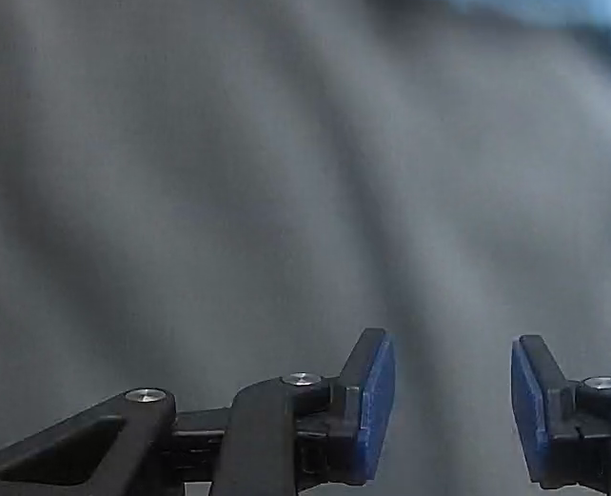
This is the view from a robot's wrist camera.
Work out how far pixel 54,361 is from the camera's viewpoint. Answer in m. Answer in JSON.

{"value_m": 0.175}

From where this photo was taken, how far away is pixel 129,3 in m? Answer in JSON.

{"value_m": 0.216}

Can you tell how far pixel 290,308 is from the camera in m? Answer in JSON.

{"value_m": 0.195}

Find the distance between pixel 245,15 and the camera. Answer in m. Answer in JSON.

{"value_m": 0.225}

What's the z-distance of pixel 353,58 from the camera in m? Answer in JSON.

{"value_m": 0.230}

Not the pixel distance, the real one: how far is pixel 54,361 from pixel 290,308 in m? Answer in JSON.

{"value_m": 0.066}

